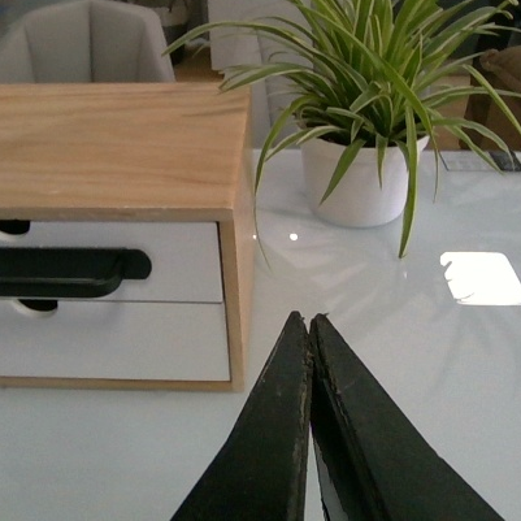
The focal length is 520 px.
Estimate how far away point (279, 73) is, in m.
0.56
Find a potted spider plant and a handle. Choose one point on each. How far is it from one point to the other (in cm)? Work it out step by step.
Potted spider plant: pixel (370, 79), depth: about 61.3 cm
Handle: pixel (12, 272), depth: about 38.5 cm
Difference across the image: about 37.4 cm
Depth difference = 61.3 - 38.5 = 22.8 cm
Distance = sqrt(difference across the image^2 + depth difference^2) = sqrt(37.4^2 + 22.8^2) = 43.8 cm
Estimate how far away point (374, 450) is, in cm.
6.6
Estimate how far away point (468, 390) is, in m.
0.50
